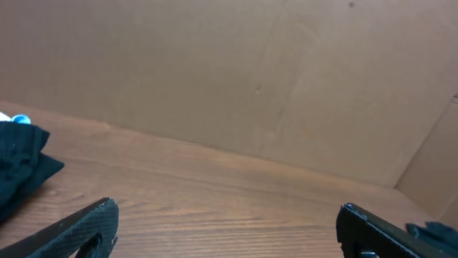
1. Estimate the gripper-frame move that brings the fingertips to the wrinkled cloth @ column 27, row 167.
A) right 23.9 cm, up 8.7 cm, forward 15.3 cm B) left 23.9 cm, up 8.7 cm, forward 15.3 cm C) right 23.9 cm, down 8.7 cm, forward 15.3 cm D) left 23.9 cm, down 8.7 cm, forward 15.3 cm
D
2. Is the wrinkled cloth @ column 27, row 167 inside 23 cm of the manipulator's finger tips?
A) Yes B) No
B
